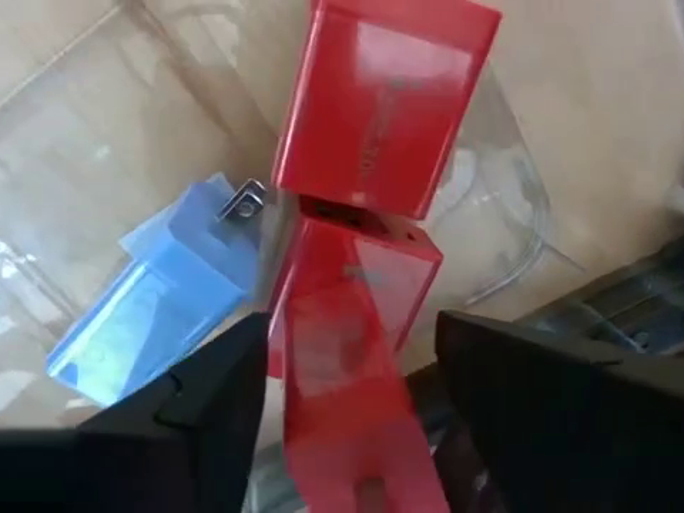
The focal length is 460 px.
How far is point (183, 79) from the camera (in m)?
0.140
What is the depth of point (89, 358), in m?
0.120
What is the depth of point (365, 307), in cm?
12.2
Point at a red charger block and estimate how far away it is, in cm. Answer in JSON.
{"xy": [396, 50], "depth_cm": 11.1}
